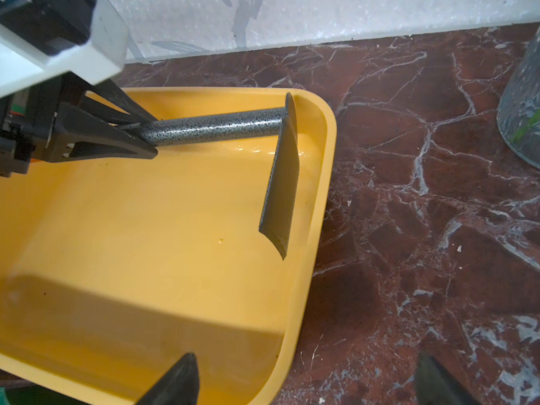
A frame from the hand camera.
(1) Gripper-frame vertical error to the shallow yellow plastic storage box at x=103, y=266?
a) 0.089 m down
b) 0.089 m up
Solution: a) 0.089 m down
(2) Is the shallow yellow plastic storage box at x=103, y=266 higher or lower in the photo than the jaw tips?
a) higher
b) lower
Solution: a) higher
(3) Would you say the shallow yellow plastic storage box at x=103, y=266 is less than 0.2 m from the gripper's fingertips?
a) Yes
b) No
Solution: b) No
